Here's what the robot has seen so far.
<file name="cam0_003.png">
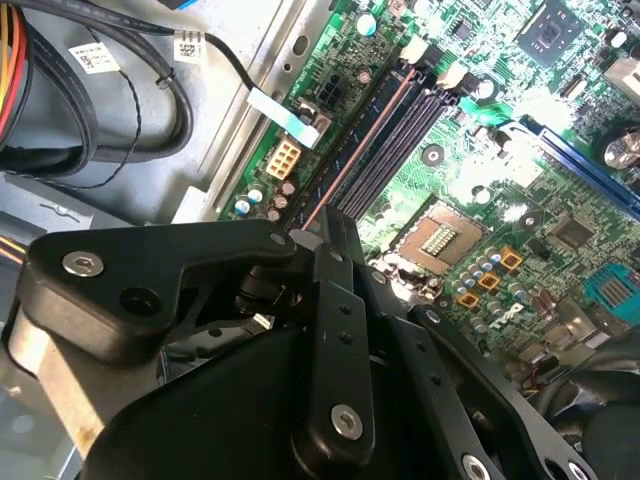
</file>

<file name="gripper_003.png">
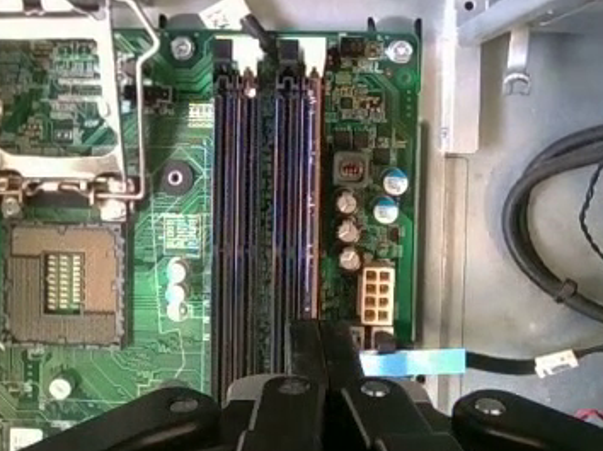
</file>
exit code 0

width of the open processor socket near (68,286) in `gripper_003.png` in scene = 0.040 metres
